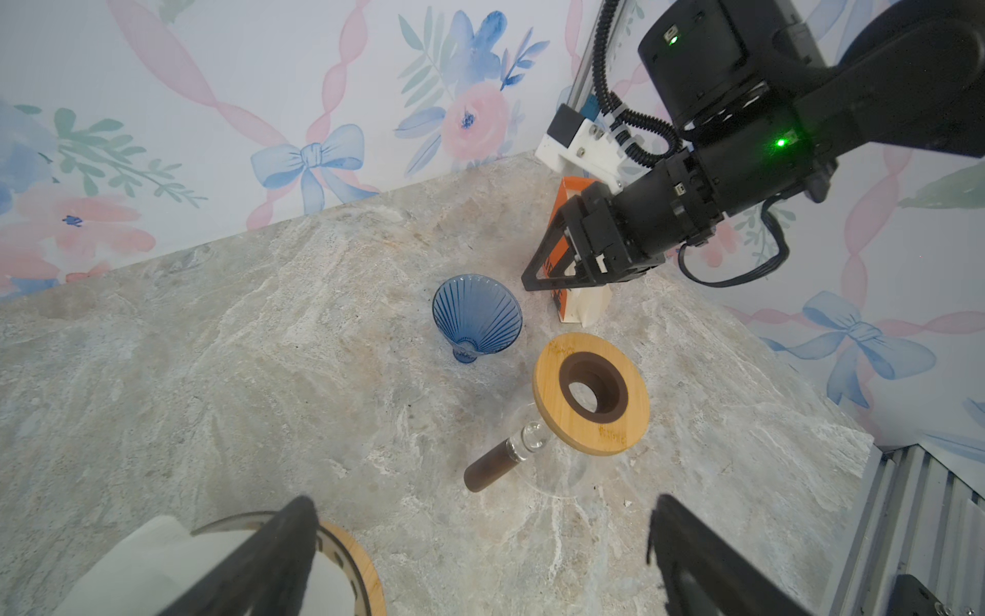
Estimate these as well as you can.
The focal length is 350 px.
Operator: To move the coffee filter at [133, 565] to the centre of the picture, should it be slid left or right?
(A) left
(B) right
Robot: B
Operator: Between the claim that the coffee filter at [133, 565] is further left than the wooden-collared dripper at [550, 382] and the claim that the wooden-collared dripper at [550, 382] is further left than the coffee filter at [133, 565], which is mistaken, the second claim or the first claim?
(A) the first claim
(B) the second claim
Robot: B
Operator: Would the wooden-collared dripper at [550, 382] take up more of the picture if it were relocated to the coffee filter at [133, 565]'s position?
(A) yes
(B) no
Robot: A
